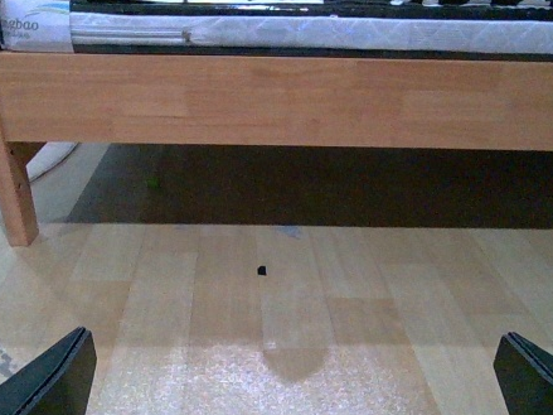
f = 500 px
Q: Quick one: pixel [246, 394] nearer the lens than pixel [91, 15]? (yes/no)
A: Yes
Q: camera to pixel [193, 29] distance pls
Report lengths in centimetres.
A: 86.1 centimeters
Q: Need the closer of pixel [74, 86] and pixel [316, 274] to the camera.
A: Pixel [74, 86]
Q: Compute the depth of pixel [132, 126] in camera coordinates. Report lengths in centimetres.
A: 92.1 centimeters
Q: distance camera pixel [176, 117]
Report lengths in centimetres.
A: 92.1 centimeters
